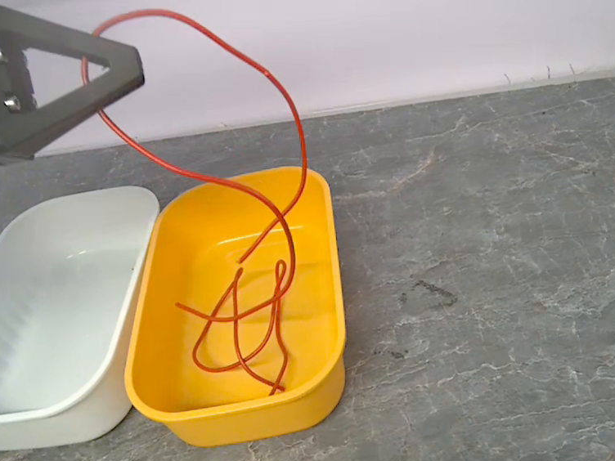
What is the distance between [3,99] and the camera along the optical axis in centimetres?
28.5

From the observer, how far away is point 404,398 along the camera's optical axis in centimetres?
40.5

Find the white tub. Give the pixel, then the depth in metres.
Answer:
(28, 415), 0.395 metres

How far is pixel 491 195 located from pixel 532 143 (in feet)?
0.293

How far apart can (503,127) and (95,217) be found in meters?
0.446

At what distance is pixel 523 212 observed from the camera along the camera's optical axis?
0.513 m

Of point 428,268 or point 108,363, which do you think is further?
point 428,268

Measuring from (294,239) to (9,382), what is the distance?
288 millimetres

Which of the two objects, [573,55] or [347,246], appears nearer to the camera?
[347,246]

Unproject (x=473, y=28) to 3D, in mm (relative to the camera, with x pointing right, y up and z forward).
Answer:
(199, 218, 665)

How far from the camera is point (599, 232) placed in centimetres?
47.5

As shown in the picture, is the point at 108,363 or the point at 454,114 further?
the point at 454,114

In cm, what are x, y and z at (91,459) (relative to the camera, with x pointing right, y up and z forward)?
(-17.0, -17.2, 43.3)

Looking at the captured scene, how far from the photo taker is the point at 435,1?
0.653 meters

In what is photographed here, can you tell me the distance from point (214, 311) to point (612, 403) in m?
0.334

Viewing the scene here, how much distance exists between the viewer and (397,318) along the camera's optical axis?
1.507ft

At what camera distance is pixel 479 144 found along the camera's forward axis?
1.976ft

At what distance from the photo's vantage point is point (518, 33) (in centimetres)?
66.3
